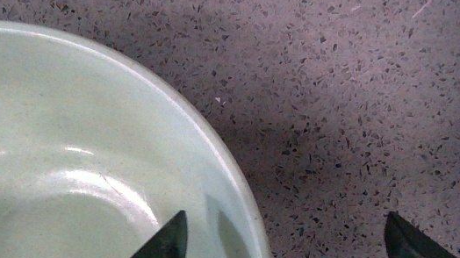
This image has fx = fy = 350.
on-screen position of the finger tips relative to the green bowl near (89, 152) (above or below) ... below
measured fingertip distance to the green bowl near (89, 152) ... 0.07m
